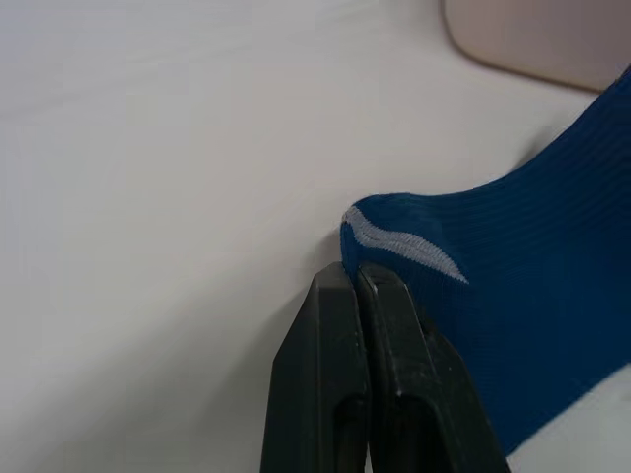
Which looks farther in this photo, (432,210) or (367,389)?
(432,210)

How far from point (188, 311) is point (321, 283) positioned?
0.06m

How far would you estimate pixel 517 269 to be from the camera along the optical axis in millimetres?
110

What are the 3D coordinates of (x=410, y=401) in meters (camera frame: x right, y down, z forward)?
(0.014, 0.024, 0.056)

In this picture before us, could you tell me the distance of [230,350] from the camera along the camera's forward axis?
0.11 metres

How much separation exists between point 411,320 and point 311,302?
0.73 inches

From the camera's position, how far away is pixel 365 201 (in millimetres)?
119

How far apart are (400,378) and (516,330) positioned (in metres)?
0.06

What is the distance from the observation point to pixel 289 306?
11.5 cm

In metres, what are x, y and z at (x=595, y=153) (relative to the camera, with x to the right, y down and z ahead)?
(0.086, -0.024, 0.118)

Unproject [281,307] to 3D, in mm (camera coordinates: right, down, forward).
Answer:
(-10, 22, 116)

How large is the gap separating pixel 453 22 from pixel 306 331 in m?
0.24

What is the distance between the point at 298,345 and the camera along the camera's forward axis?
6.5 cm

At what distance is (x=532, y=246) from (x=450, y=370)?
72 millimetres

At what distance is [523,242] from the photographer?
115 mm

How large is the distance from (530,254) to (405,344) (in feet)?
0.23

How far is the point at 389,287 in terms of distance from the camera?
73mm

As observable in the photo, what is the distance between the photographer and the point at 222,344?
11.0 cm

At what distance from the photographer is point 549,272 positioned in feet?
0.36
